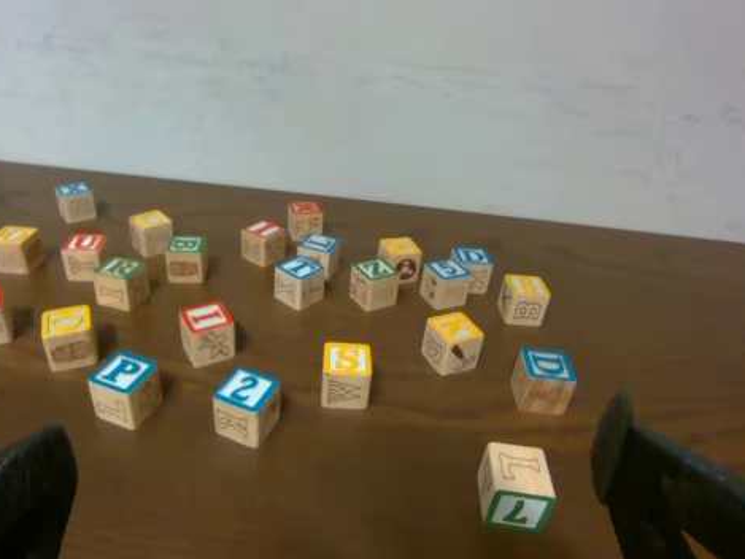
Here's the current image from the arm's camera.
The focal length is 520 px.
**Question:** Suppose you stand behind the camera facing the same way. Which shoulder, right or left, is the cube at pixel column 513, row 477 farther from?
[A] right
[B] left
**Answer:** B

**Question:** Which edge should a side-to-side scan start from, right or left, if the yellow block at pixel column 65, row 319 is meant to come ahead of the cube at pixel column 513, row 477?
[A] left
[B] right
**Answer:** A

